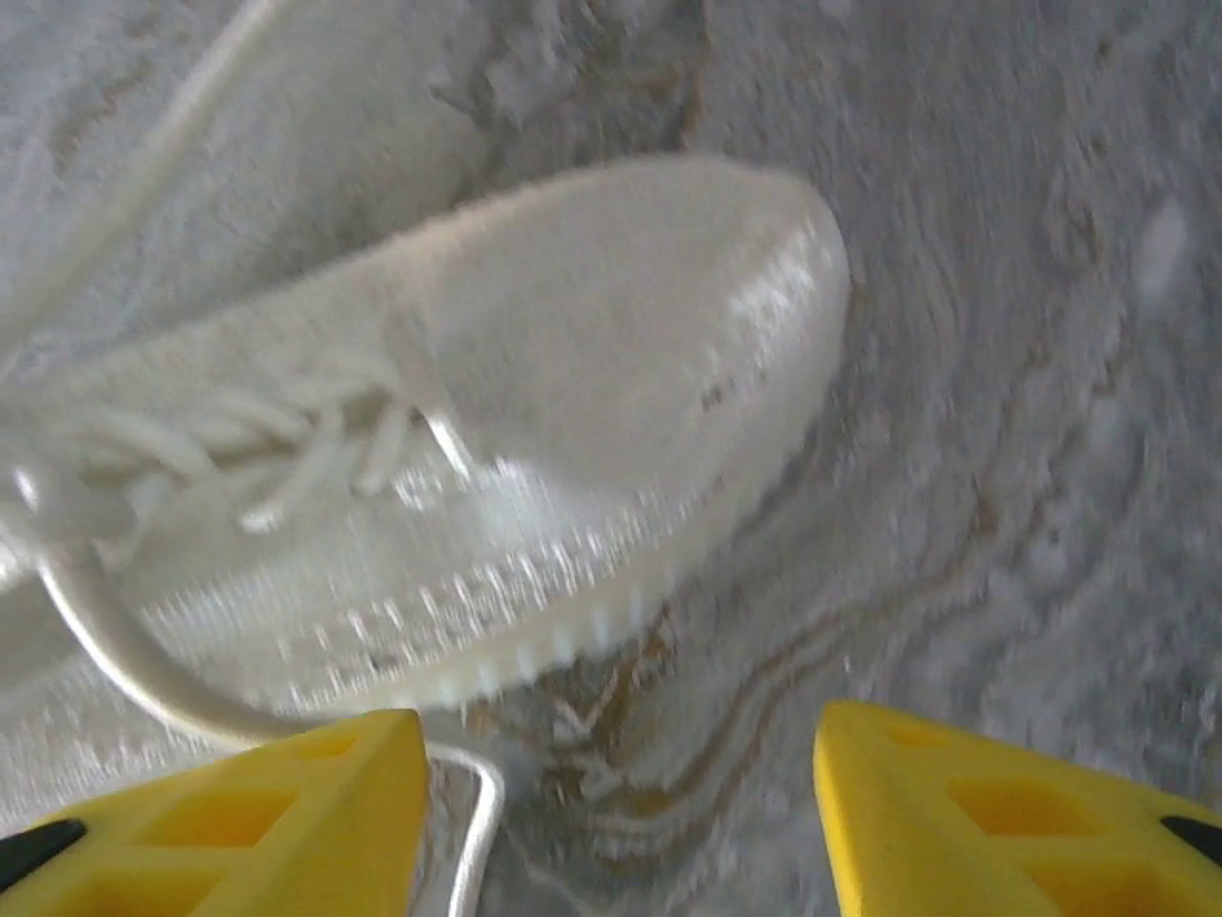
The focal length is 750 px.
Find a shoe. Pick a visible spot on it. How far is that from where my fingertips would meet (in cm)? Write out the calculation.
Where the fingertips would meet: pixel (622, 741), depth ≈ 9.3 cm
Shoe: pixel (426, 472), depth ≈ 12.8 cm
Forward = object depth - fingertip depth = 12.8 - 9.3 = 3.5 cm
Right of the fingertips ≈ -3.3 cm
Down from the fingertips ≈ -3.3 cm
Distance = sqrt(forward^2 + right^2 + down^2) = sqrt(3.5^2 + (-3.3)^2 + (-3.3)^2) = 5.8 cm
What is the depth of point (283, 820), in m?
0.07
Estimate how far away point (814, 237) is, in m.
0.15
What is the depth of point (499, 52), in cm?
19.3
